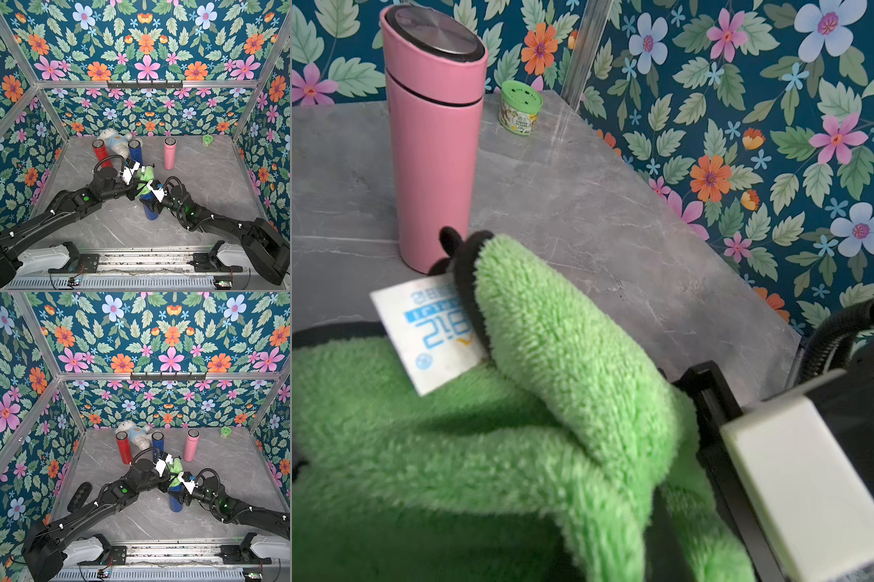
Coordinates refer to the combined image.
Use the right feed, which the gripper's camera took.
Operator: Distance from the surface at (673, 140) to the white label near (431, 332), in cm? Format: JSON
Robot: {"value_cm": 65.0}
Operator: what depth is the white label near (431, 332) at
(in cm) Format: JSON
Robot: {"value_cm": 8.7}
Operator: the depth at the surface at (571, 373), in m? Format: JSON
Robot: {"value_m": 0.070}
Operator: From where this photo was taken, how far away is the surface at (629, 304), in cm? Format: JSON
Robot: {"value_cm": 44.9}
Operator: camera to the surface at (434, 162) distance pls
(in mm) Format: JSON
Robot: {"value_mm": 284}
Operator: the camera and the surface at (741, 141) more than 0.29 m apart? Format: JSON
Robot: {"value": true}
